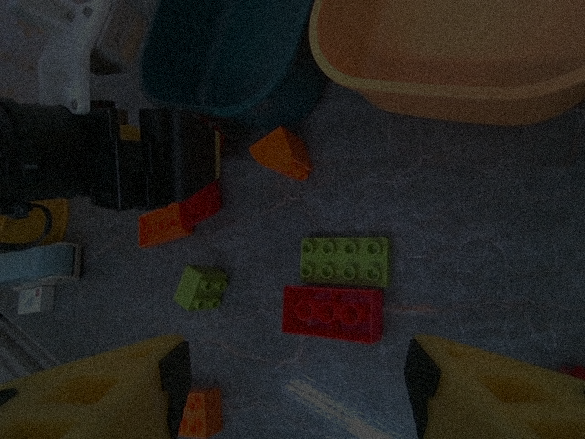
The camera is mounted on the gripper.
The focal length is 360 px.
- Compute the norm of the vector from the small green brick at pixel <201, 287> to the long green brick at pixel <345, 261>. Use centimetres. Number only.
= 11.6
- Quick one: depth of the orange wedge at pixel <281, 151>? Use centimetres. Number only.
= 25.5
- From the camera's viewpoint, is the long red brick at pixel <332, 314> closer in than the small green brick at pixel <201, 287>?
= yes
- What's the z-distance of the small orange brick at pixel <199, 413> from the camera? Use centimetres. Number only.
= 27.1
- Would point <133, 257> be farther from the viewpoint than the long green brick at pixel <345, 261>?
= yes
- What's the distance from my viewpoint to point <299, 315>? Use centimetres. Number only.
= 23.7
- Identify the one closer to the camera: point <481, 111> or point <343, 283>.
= point <481, 111>
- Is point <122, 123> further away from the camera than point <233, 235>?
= no
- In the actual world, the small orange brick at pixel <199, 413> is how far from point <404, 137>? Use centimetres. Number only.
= 25.4
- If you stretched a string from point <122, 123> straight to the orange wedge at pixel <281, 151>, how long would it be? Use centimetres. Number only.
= 10.4
